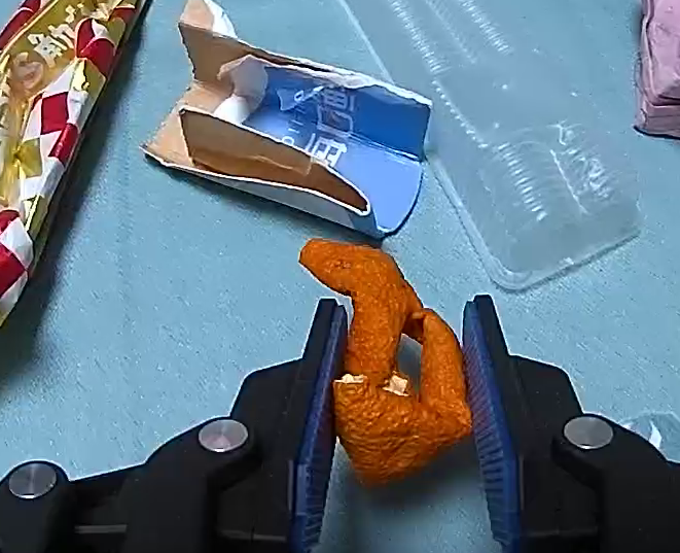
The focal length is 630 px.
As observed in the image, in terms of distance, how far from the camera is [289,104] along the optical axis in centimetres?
18.6

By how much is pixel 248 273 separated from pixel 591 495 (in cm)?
11.9

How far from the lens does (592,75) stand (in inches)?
7.97

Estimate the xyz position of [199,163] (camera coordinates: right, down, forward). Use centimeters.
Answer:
(-4.2, -3.3, 18.3)

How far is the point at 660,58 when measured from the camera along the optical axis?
174mm

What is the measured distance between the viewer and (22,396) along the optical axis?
0.159 m

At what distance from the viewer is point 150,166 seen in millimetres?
192

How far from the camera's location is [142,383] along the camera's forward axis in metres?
0.161

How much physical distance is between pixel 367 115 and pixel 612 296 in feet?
0.285

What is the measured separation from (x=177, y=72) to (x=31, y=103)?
0.054 metres

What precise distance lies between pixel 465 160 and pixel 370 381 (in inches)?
3.28

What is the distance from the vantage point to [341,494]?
14.7 centimetres

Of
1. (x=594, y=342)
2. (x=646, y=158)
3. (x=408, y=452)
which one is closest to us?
(x=408, y=452)

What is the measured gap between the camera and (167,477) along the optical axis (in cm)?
7.8

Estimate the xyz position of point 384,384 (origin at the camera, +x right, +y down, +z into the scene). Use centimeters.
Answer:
(0.8, 1.9, 11.2)

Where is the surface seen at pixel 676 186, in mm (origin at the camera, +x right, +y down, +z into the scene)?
(107, -25, 180)

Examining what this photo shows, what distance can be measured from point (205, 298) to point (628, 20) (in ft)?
0.620

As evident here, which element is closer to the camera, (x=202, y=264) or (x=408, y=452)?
(x=408, y=452)

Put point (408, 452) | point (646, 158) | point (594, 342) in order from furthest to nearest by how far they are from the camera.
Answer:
point (646, 158)
point (594, 342)
point (408, 452)

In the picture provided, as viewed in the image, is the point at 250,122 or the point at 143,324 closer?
the point at 143,324

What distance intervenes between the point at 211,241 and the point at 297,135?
4.3cm

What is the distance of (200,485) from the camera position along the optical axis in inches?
3.01

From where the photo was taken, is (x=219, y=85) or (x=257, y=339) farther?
(x=219, y=85)
